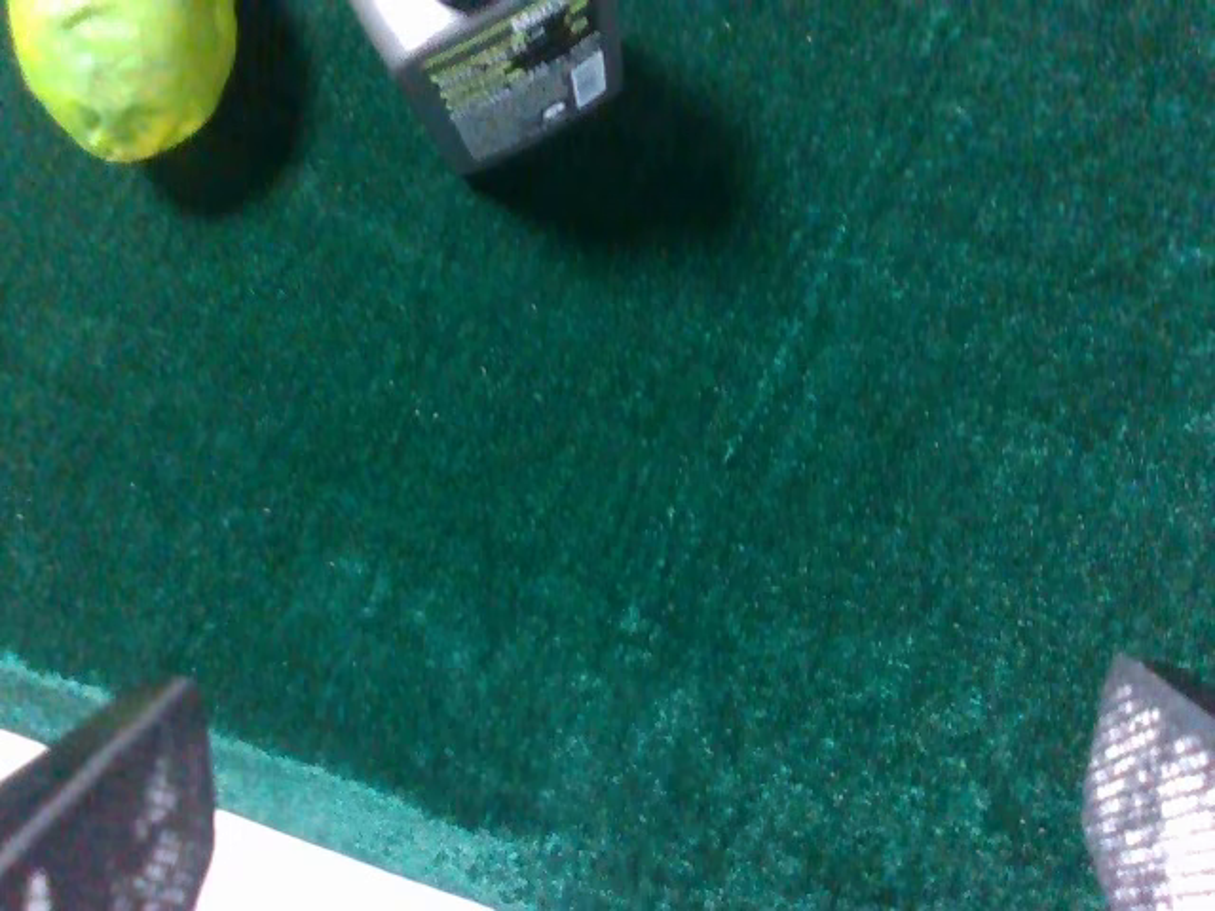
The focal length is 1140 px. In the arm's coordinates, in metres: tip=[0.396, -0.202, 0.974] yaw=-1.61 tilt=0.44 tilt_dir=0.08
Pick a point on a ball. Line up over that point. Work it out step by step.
Ball: pixel (128, 74)
Spot straight below the gripper: (661, 593)
Gap right in the picture ≈ -0.150 m
Gap up in the picture ≈ 0.152 m
Picture right, in the arm's axes = (cos(yaw), sin(yaw)) = (cos(-1.61), sin(-1.61)) = (-0.039, -0.999)
Picture up, in the arm's axes = (-sin(yaw), cos(yaw)) = (0.999, -0.039)
Move = gap right × picture right + gap up × picture up = -0.150 × (-0.039, -0.999) + 0.152 × (0.999, -0.039) = (0.158, 0.144) m
Goal = tip + move = (0.396, -0.202) + (0.158, 0.144) = (0.554, -0.058) m
Length of the move = √(0.158² + 0.144²) = 0.214 m
Already lined up (within 0.02 m)? 0.214 ≥ 0.02, so no
